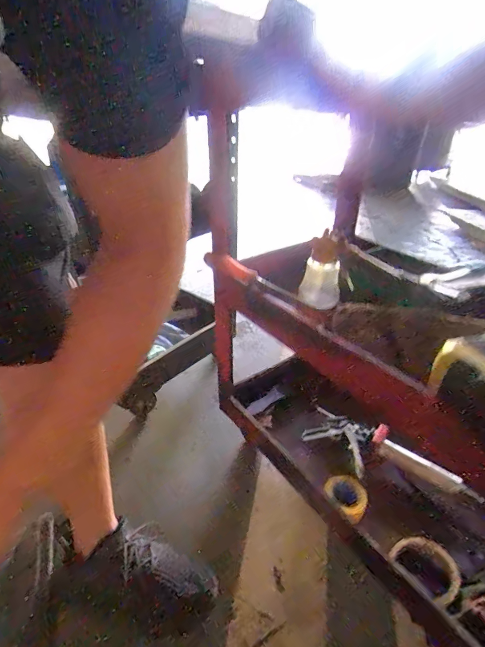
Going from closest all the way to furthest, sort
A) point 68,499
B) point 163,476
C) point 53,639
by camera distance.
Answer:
point 53,639
point 68,499
point 163,476

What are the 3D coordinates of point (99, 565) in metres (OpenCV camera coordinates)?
(-0.237, 0.401, 0.591)

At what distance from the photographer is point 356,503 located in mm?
561

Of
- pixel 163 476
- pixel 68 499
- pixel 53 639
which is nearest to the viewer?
pixel 53 639

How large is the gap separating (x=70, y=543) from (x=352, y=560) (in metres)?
0.450

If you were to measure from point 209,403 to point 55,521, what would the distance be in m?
0.371

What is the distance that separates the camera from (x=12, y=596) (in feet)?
1.789

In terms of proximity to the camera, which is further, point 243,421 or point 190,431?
point 190,431

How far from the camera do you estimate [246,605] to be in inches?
22.32

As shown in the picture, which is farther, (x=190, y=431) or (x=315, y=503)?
(x=190, y=431)

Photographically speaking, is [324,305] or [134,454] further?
[134,454]

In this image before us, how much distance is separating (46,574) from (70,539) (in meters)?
0.059

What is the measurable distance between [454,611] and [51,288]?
0.657m

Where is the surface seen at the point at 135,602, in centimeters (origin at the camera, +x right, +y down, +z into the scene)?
(-16.9, 43.9, 56.2)

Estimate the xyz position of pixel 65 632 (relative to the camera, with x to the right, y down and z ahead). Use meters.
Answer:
(-0.263, 0.458, 0.530)

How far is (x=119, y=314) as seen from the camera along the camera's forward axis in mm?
421

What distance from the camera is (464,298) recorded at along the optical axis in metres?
0.445

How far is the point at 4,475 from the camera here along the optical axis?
63.0 cm

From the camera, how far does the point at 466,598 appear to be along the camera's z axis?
1.557 feet

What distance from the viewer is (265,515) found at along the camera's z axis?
0.656 metres

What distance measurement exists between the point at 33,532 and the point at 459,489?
2.297 feet

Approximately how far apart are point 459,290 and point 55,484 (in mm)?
708

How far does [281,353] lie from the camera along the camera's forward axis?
1.015 m
